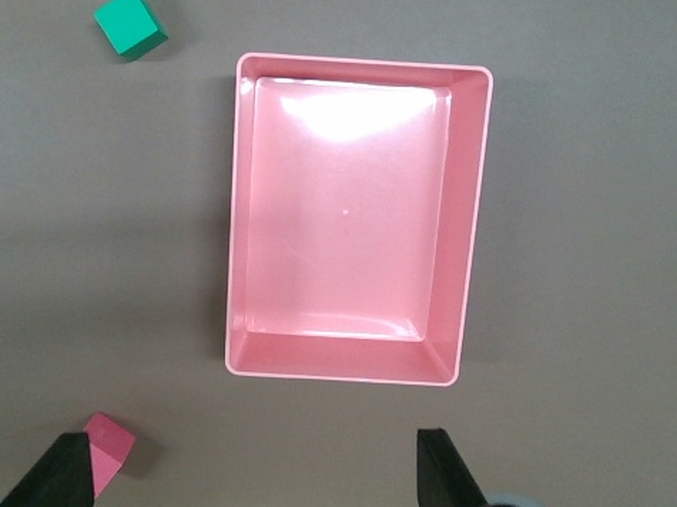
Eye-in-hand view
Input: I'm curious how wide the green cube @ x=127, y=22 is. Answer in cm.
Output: 5.1
